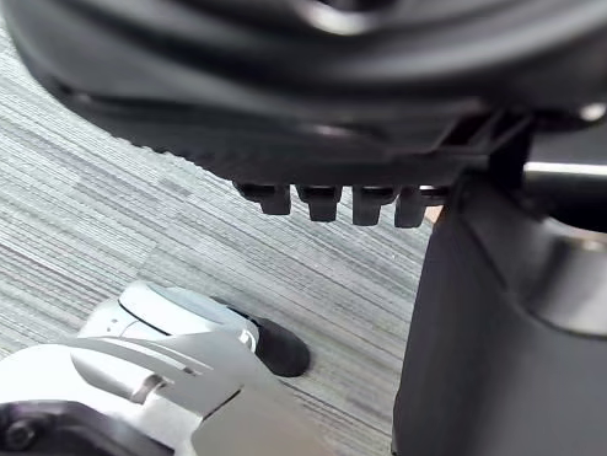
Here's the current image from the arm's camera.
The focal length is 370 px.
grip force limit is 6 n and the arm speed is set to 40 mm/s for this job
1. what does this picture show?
a close-up of black machine parts above some white rounded parts, with a streaky grey floor behind.
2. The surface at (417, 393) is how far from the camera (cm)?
6.6
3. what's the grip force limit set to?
6 n
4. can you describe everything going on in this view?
a big black mechanical part fills the top and right side, with a row of small dark blocky tips sticking down from it. below it on the left are smooth white curved parts, one with a rounded black end. behind it all is a floor covering with thin streaky lines.
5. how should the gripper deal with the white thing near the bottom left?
move in slowly and avoid knocking its smooth white shell, since it's not clear what it is or how firmly it's fixed.
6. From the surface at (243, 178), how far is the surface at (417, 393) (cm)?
6.0
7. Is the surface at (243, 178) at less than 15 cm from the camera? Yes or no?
yes
